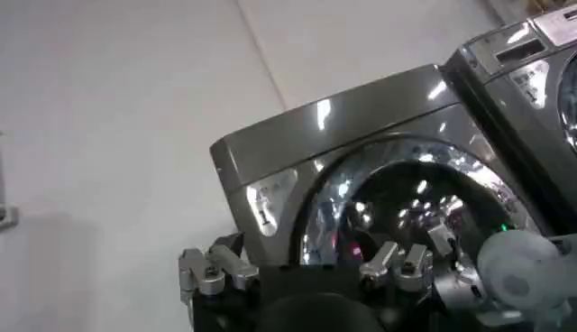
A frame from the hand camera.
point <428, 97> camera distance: 79 centimetres
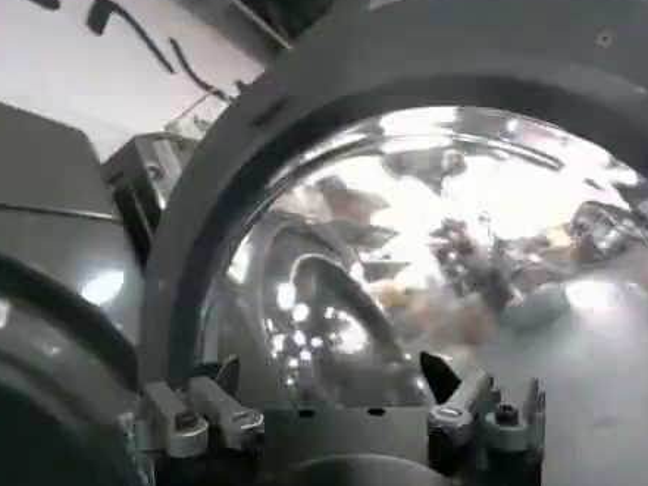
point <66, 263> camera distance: 49 centimetres
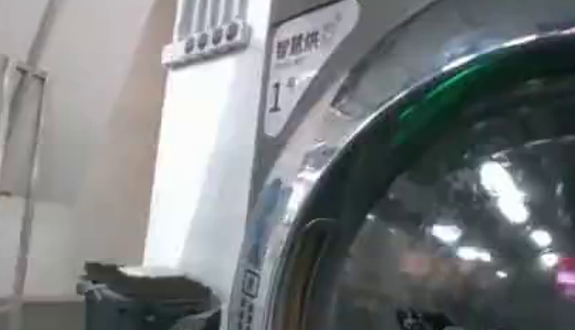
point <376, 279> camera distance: 41 centimetres
